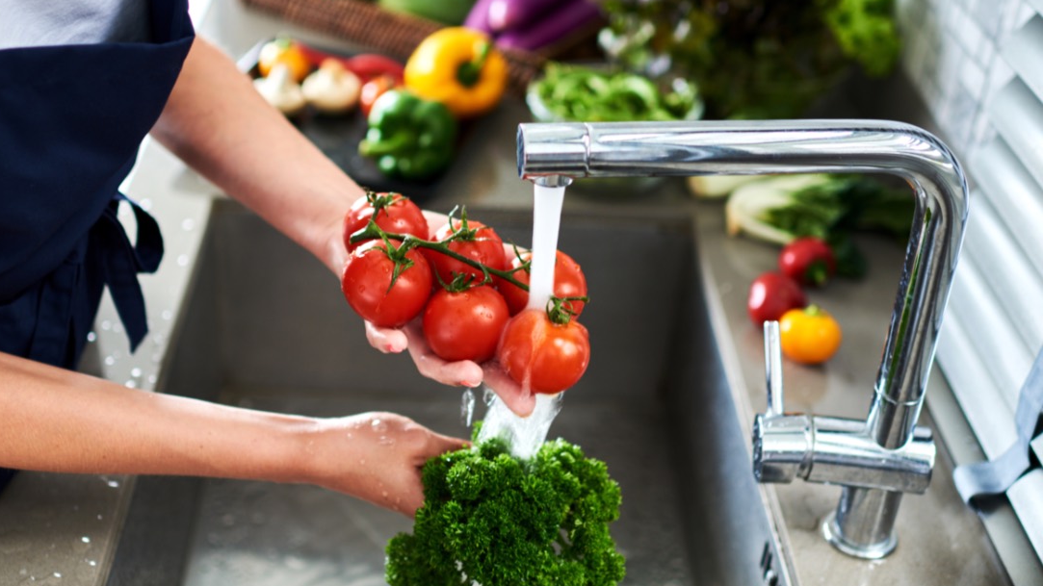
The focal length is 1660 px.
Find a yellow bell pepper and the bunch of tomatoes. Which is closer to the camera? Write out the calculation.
Yellow bell pepper: at (457, 71), depth ≈ 166.0 cm
Bunch of tomatoes: at (463, 292), depth ≈ 114.8 cm
Comparison: 114.8 < 166.0
Closer to the camera: bunch of tomatoes
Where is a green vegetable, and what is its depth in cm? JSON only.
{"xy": [510, 526], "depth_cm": 114.1}
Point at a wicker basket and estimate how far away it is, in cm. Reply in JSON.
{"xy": [359, 20], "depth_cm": 182.5}
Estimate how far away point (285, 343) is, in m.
1.57
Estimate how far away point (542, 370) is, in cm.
112.9
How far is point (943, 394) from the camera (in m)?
1.35
